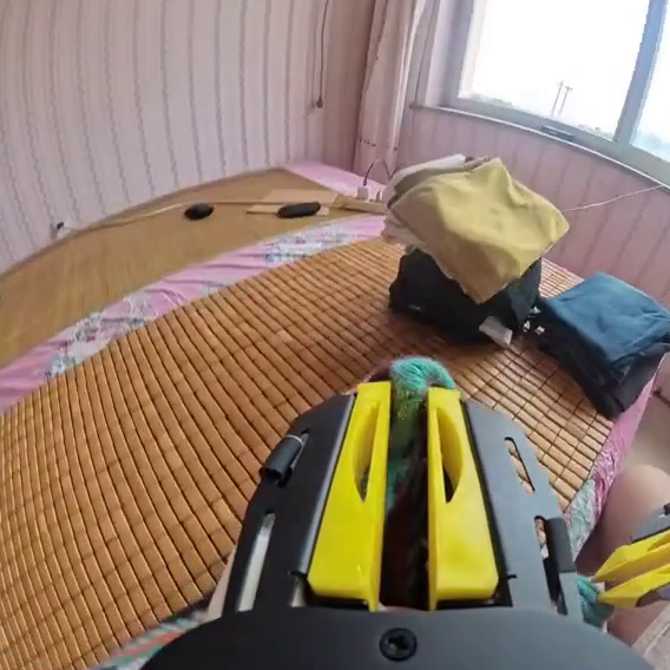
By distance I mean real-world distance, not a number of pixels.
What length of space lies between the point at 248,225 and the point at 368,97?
4.228 feet

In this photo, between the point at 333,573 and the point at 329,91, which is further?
the point at 329,91

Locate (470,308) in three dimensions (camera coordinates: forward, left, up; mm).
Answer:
(593, -252, 55)

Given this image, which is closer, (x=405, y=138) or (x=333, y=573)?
(x=333, y=573)

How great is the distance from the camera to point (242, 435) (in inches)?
18.74

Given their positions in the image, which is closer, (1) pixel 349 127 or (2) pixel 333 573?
(2) pixel 333 573

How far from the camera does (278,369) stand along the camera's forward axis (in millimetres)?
582

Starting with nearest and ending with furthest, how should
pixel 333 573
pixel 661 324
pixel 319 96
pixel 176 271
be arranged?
1. pixel 333 573
2. pixel 661 324
3. pixel 176 271
4. pixel 319 96

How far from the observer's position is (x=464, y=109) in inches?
64.22

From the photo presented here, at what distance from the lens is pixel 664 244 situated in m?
0.929

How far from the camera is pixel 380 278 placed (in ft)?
2.673

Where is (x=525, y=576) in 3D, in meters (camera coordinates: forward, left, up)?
(0.047, -0.037, -0.049)

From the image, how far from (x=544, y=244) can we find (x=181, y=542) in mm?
720

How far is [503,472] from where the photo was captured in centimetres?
7.3

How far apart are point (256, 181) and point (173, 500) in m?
1.552

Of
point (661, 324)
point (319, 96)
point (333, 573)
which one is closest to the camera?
point (333, 573)

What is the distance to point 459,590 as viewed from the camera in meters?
0.049

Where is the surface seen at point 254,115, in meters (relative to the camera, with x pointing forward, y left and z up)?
(1.584, 0.480, 1.167)

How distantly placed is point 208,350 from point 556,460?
0.651 metres

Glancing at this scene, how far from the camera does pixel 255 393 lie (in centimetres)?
54.0

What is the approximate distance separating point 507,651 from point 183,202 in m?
1.682

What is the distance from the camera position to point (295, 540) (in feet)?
0.214

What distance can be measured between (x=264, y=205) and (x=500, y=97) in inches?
56.60
